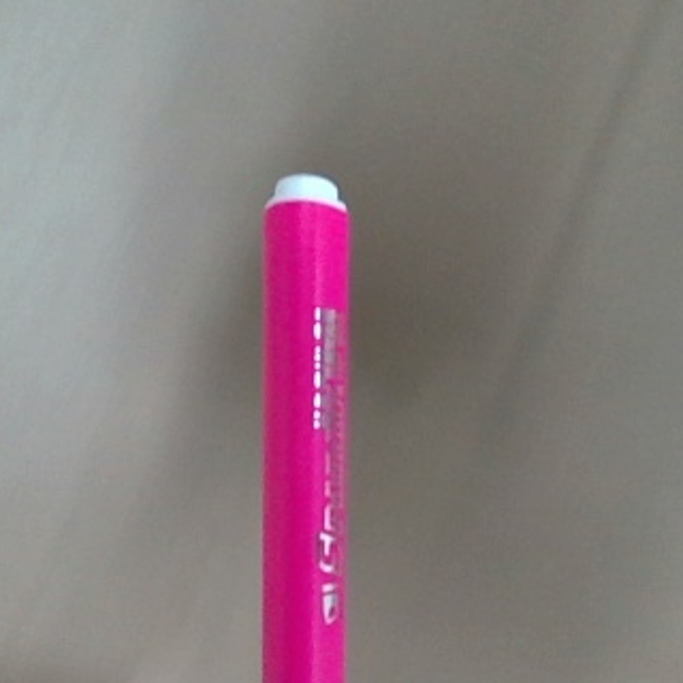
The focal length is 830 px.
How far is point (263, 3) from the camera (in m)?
0.247
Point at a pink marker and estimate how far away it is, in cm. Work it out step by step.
Position in the image: (306, 214)
Endpoints: (262, 548), (346, 548)
Size in pixels = 346 − 262 = 84 px
Actual size ≈ 1.5 cm
Distance = focal length × actual size / size in pixels = 830 × 1.5 / 84 = 14.8 cm
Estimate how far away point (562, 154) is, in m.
0.279
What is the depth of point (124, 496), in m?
0.292
